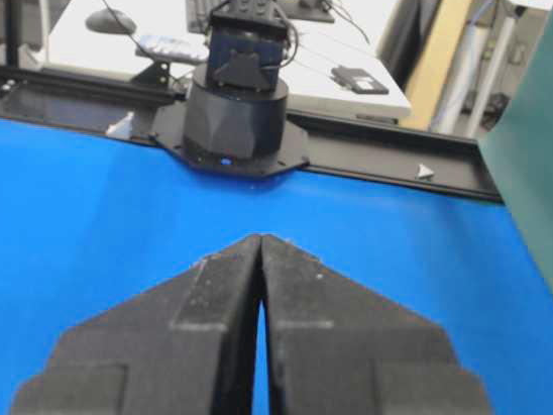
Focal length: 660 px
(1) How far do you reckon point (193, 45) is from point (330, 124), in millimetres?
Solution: 387 millimetres
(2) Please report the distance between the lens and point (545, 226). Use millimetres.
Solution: 729 millimetres
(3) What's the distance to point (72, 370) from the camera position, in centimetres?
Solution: 7.9 centimetres
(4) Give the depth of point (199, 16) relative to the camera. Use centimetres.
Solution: 129.7 centimetres
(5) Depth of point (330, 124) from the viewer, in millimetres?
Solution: 916 millimetres
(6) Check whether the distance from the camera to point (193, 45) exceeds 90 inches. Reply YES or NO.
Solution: NO
